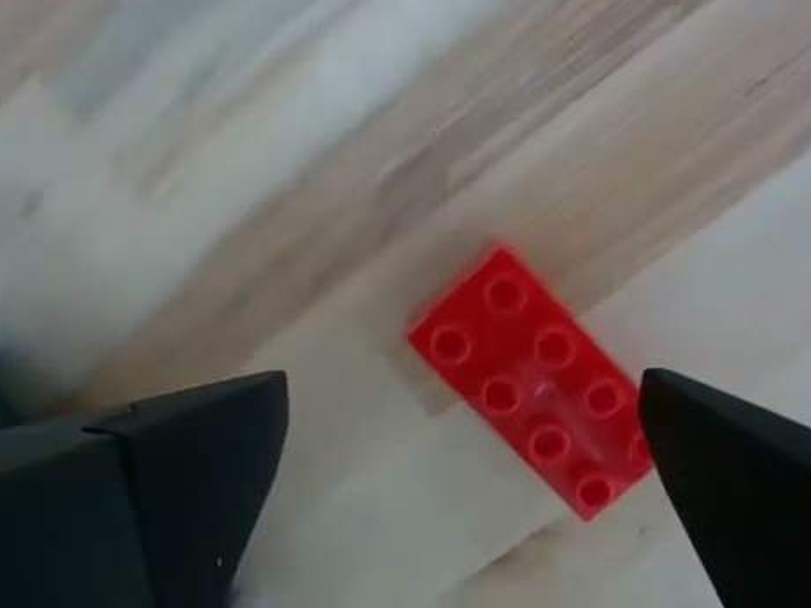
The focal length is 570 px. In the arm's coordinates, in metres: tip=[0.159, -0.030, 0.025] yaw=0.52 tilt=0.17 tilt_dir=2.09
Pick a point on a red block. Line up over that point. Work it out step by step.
Red block: pixel (500, 337)
Where the gripper would land: (457, 362)
Offset right in the picture ≈ 0.010 m
Offset up in the picture ≈ 0.007 m
Picture right, in the arm's axes = (cos(yaw), sin(yaw)) = (cos(0.52), sin(0.52)) = (0.868, 0.497)
Picture up, in the arm's axes = (-sin(yaw), cos(yaw)) = (-0.497, 0.868)
Move = offset right · picture right + offset up · picture up = 0.010 · (0.868, 0.497) + 0.007 · (-0.497, 0.868) = (0.005, 0.011) m
Goal = tip + move = (0.159, -0.030) + (0.005, 0.011) = (0.164, -0.019) m
Distance to move = √(0.005² + 0.011²) = 0.012 m
Lined up before moving (within 0.02 m)? 0.012 < 0.02, so yes
